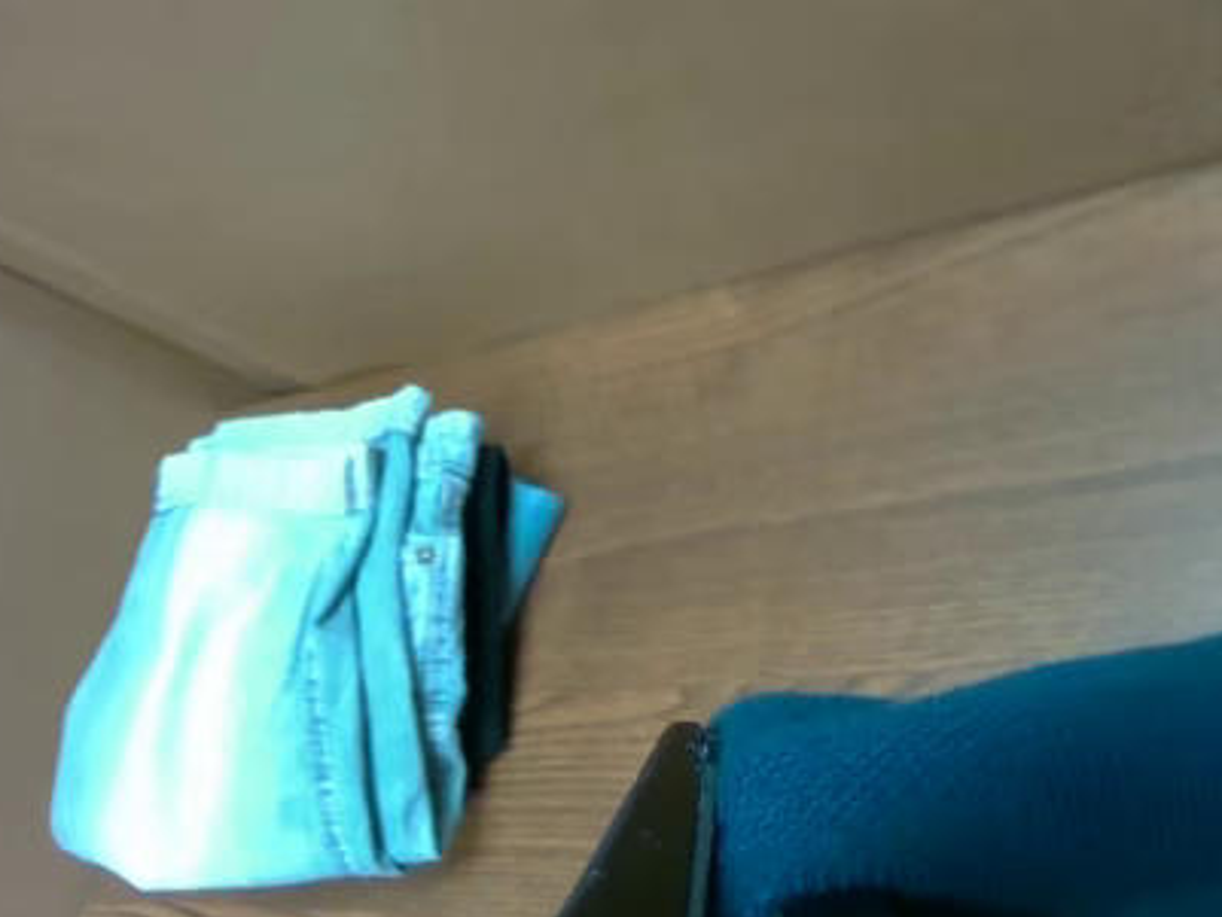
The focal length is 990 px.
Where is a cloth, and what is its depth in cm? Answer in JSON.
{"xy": [263, 769], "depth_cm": 50.2}
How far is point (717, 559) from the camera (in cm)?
55.9
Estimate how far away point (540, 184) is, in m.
0.550
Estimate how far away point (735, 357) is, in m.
0.609
